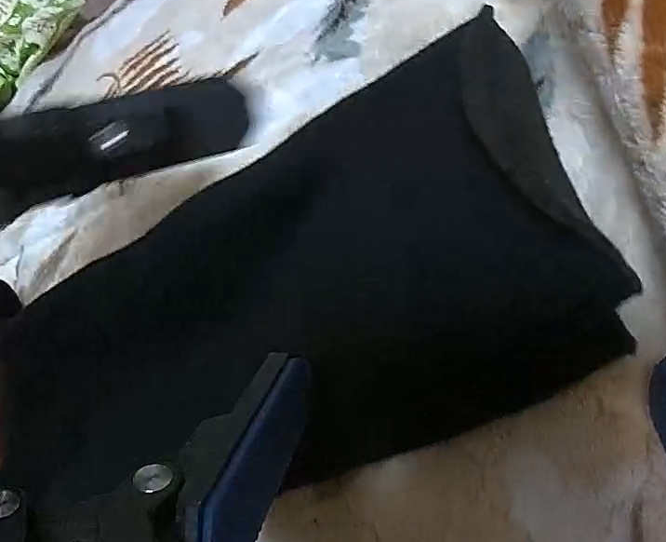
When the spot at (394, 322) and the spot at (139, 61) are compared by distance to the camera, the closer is the spot at (394, 322).
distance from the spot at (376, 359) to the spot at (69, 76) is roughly 47.4 centimeters
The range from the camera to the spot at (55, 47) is 56.6 centimeters.
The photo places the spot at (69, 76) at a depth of 48.0 centimeters.
